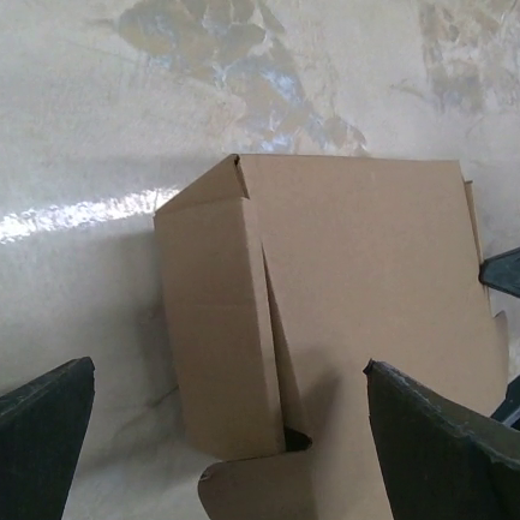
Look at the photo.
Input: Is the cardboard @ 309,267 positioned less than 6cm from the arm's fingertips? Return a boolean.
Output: true
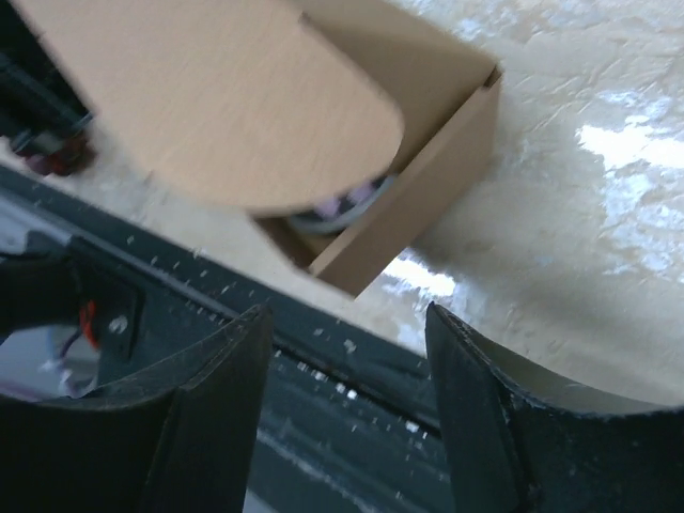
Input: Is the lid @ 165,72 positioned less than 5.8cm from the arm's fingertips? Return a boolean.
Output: false
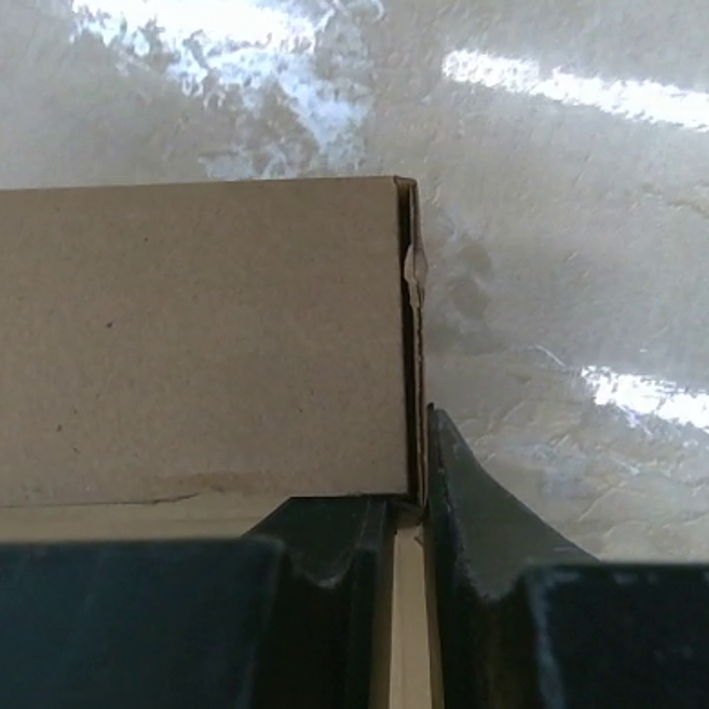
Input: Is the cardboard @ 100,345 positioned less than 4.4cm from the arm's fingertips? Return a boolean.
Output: false
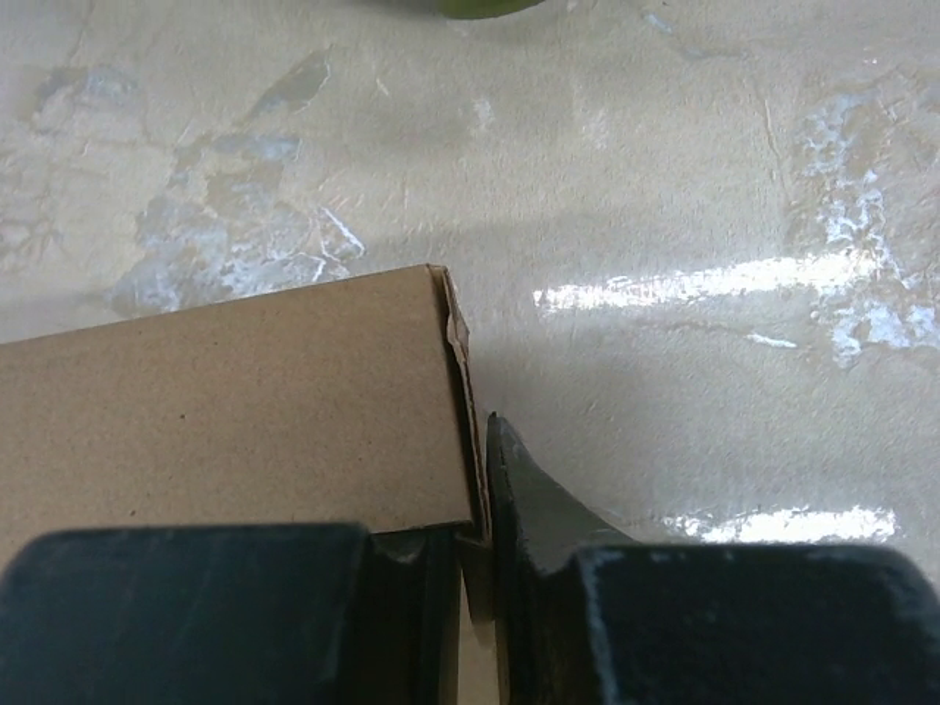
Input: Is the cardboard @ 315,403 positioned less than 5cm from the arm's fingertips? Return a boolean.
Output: false
